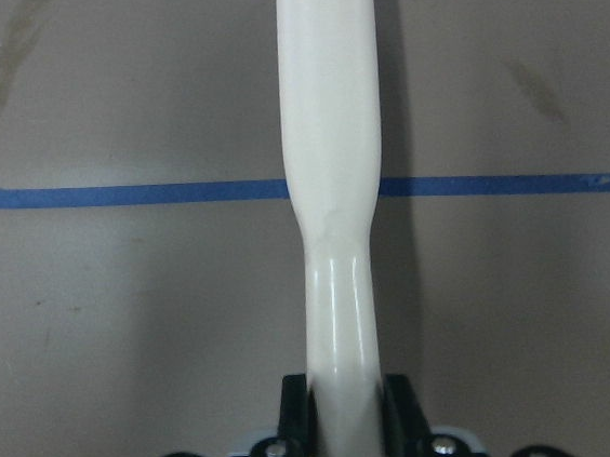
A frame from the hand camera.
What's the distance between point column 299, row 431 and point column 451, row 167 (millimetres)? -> 181
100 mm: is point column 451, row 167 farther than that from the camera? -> Yes
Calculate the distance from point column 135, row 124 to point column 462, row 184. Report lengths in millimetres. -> 173
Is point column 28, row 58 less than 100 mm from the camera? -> No
